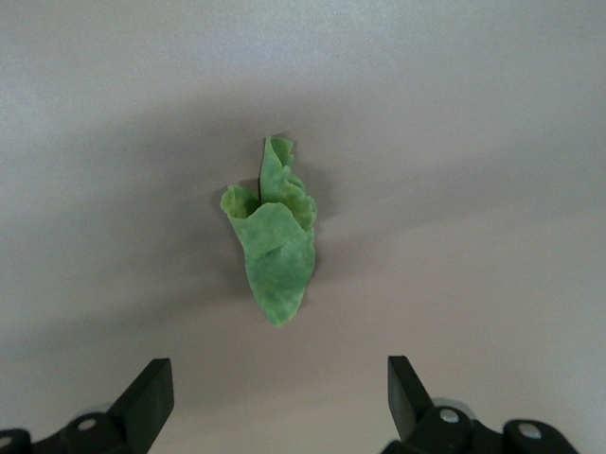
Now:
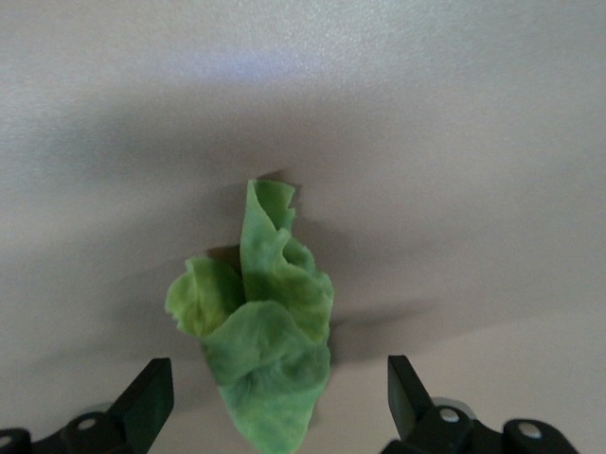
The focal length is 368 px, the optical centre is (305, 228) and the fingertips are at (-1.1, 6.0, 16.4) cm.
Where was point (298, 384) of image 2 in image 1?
[295, 267]
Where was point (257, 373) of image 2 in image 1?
[269, 255]
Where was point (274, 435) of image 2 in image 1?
[278, 304]
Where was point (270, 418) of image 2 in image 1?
[276, 293]
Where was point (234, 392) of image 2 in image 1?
[255, 269]
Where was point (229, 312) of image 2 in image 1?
[256, 209]
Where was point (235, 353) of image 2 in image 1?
[258, 234]
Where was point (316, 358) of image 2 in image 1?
[306, 250]
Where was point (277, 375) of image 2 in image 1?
[282, 259]
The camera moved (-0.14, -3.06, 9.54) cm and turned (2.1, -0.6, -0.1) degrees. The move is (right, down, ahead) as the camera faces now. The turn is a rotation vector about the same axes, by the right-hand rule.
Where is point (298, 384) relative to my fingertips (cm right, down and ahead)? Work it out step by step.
Same point in image 1: (295, 267)
Lens distortion: small
With the camera's turn undone = (295, 267) rotated by (-2.1, 0.6, 0.1) degrees = (299, 281)
Disparity in y = 281 − 384 = -103 px
Pixels from centre = 281 − 228 = 53 px
Depth = (focal length × move down − pixels from centre × move ahead) / disparity = (368 × (-3.06) − 53 × 9.54) / (-103) = (-1126.08 − 505.62) / (-103) = -1631.7 / (-103) = 15.8 cm
Right of the camera = (x − centre x) × depth / focal length = (298 − 305) × 15.8 / 368 = -0.3 cm
Down from the camera = (y − centre y) × depth / focal length = (384 − 228) × 15.8 / 368 = 6.7 cm
From the fingertips = (right, down, depth) − fingertips = (-0.3, 6.7, 15.8) − (-1.1, 6.0, 16.4) = (0.8, 0.7, -0.6) cm
Between the fingers? yes
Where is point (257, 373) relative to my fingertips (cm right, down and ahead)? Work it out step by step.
Same point in image 1: (269, 255)
Lens distortion: small
With the camera's turn undone = (269, 255) rotated by (-2.1, 0.6, 0.1) degrees = (273, 269)
Disparity in y = 269 − 373 = -104 px
Pixels from centre = 269 − 228 = 41 px
Depth = (focal length × move down − pixels from centre × move ahead) / disparity = (368 × (-3.06) − 41 × 9.54) / (-104) = (-1126.08 − 391.14) / (-104) = -1517.22 / (-104) = 14.6 cm
Right of the camera = (x − centre x) × depth / focal length = (257 − 305) × 14.6 / 368 = -1.9 cm
Down from the camera = (y − centre y) × depth / focal length = (373 − 228) × 14.6 / 368 = 5.8 cm
From the fingertips = (right, down, depth) − fingertips = (-1.9, 5.8, 14.6) − (-1.1, 6.0, 16.4) = (-0.8, -0.2, -1.8) cm
Between the fingers? yes
